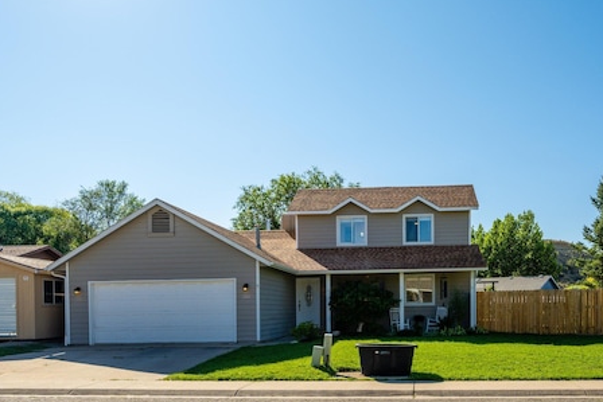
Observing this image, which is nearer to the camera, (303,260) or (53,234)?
(303,260)

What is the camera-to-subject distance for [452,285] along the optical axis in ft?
87.9

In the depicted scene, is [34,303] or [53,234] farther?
[53,234]

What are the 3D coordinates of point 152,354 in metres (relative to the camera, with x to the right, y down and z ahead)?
(-4.18, 4.32, 19.49)

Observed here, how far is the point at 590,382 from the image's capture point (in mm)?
12634

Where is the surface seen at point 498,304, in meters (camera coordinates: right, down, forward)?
(7.53, 3.96, 26.01)

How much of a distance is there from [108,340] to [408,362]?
1226 cm

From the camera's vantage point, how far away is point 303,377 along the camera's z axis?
13603 mm

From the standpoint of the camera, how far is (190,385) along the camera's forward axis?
13.2 meters

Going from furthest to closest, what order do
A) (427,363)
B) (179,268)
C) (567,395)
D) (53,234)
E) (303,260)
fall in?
(53,234) > (303,260) > (179,268) > (427,363) > (567,395)

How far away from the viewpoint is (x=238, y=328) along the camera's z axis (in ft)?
72.2

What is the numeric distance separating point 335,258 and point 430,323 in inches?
172

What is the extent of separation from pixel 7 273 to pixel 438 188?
56.2 ft

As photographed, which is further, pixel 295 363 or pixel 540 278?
pixel 540 278

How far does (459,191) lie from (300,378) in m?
17.1

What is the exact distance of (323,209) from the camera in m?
28.2

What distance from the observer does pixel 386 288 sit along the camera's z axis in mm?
26950

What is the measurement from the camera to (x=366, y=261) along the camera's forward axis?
1033 inches

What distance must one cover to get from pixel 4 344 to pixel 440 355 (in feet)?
47.5

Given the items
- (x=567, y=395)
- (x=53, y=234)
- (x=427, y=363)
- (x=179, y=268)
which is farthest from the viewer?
(x=53, y=234)

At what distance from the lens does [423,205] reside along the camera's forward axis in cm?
2756

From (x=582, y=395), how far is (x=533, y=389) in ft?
2.63

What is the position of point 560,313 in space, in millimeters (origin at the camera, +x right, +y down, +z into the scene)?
(9661, 4219, 25322)
